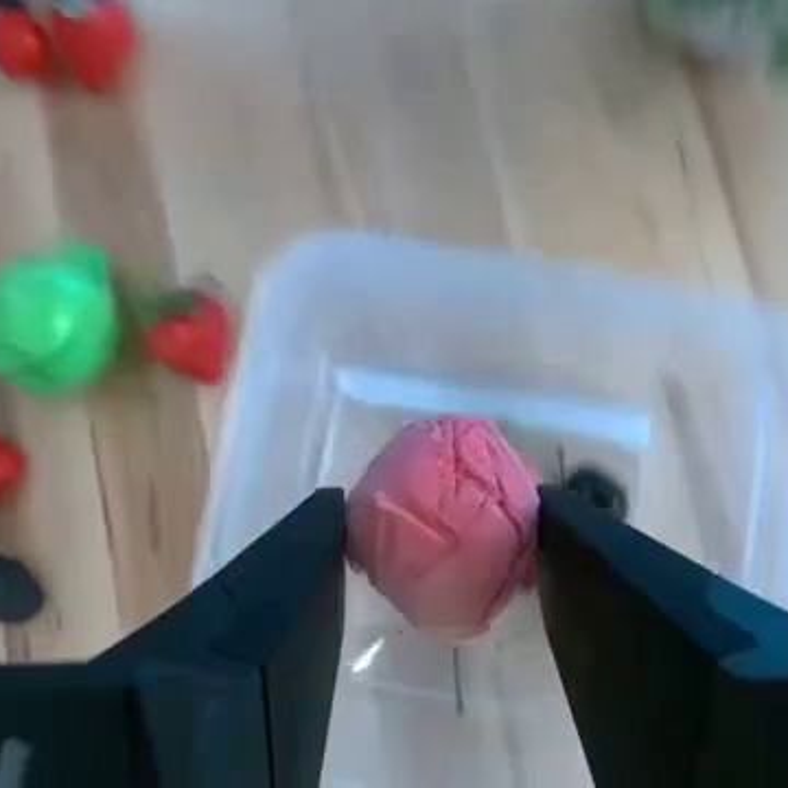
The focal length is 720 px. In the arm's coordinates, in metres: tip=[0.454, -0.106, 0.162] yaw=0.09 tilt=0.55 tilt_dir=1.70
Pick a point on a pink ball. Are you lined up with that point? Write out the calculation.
Pink ball: pixel (443, 500)
Where the gripper would land: (447, 519)
Gap right in the image ~ -0.002 m
Gap up in the image ~ 0.002 m
Image right, in the arm's axes = (cos(yaw), sin(yaw)) = (cos(0.09), sin(0.09)) = (0.996, 0.090)
Image up, in the arm's axes = (-sin(yaw), cos(yaw)) = (-0.090, 0.996)
Move = gap right * image right + gap up * image up = -0.002 * (0.996, 0.090) + 0.002 * (-0.090, 0.996) = (-0.002, 0.002) m
New position = tip + move = (0.454, -0.106) + (-0.002, 0.002) = (0.452, -0.104) m
Distance to move = sqrt((-0.002)**2 + 0.002**2) = 0.003 m
Lined up (within 0.02 m)? 0.003 < 0.02, so yes
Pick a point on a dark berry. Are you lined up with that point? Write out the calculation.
Dark berry: pixel (1, 594)
Where the gripper would land: (447, 519)
Gap right in the image ~ -0.148 m
Gap up in the image ~ -0.023 m
Image right, in the arm's axes = (cos(yaw), sin(yaw)) = (cos(0.09), sin(0.09)) = (0.996, 0.090)
Image up, in the arm's axes = (-sin(yaw), cos(yaw)) = (-0.090, 0.996)
Move = gap right * image right + gap up * image up = -0.148 * (0.996, 0.090) + (-0.023) * (-0.090, 0.996) = (-0.145, -0.036) m
New position = tip + move = (0.454, -0.106) + (-0.145, -0.036) = (0.309, -0.142) m
Distance to move = sqrt((-0.145)**2 + (-0.036)**2) = 0.149 m
Lined up (within 0.02 m)? 0.149 >= 0.02, so no
